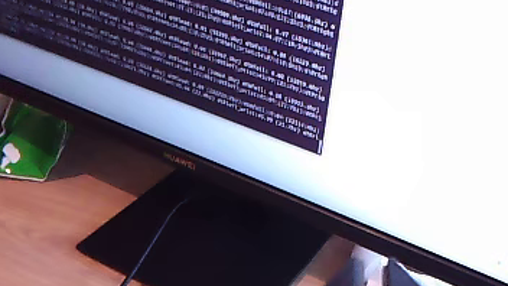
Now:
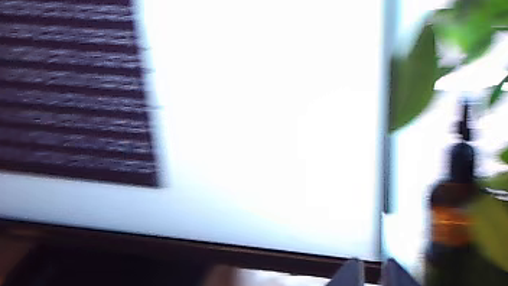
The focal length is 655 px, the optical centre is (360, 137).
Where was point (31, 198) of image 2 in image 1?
[192, 131]
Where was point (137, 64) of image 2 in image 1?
[329, 32]
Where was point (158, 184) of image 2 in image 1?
[313, 149]
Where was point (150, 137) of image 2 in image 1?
[321, 104]
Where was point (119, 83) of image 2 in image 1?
[306, 45]
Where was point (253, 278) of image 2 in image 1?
[367, 259]
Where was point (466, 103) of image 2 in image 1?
out of view
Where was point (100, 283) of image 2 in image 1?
[224, 223]
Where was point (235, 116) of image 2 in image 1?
[408, 104]
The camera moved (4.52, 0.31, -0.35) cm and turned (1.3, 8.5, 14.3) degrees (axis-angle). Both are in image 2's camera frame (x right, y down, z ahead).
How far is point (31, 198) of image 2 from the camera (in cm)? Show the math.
Same point in image 1: (192, 131)
Lens distortion: small
With the camera's turn undone = (192, 131) rotated by (-1.3, -8.5, -14.3) degrees = (90, 202)
Shift in x = 90 − 31 = 59 px
Pixels from centre = 90 − 360 = -270 px
Depth = (focal length × move right − pixels from centre × move ahead) / shift = (655 × 4.52 − (-270) × (-0.35)) / 59 = (2960.6 − 94.5) / 59 = 2866.1 / 59 = 48.6 cm
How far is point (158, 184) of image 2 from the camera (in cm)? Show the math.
Same point in image 1: (313, 149)
Lens distortion: small
With the camera's turn undone = (313, 149) rotated by (-1.3, -8.5, -14.3) degrees = (221, 188)
Shift in x = 221 − 158 = 63 px
Pixels from centre = 221 − 360 = -139 px
Depth = (focal length × move right − pixels from centre × move ahead) / shift = (655 × 4.52 − (-139) × (-0.35)) / 63 = (2960.6 − 48.65) / 63 = 2911.95 / 63 = 46.2 cm
